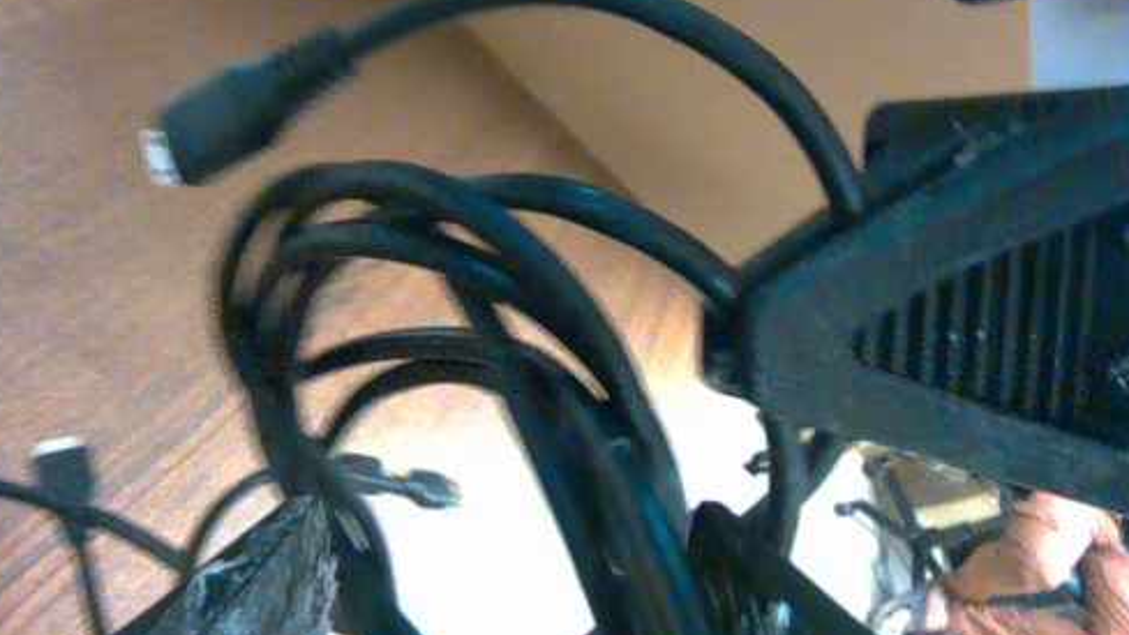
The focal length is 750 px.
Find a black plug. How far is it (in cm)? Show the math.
Location: (225, 121)
Edge pixels: (226, 70), (266, 143)
Span in the image = sqrt((266 - 226)^2 + (143 - 70)^2) = 83 px
Physical span: about 1.2 cm
Depth = focal length * physical span / span in the image = 750 * 1.2 / 83 = 10.8 cm
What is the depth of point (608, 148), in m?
0.88
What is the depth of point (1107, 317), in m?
0.11
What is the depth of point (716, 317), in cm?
10.5
